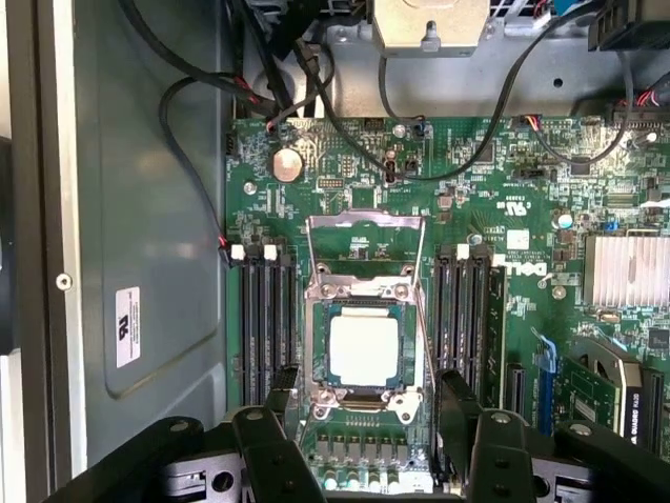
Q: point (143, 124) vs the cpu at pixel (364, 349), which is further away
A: The cpu at pixel (364, 349).
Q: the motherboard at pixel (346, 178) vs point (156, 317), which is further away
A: The motherboard at pixel (346, 178).
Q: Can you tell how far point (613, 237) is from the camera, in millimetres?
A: 246 mm.
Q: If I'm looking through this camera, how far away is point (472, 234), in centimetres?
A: 26.1 cm.
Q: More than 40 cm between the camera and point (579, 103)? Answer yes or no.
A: No.
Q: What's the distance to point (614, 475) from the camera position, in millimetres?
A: 81 mm.
